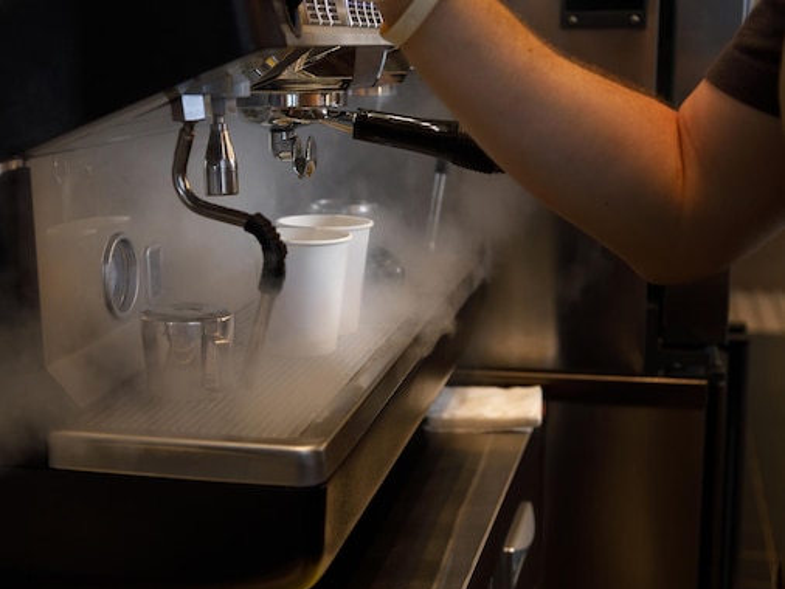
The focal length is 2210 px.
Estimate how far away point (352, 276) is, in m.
2.250
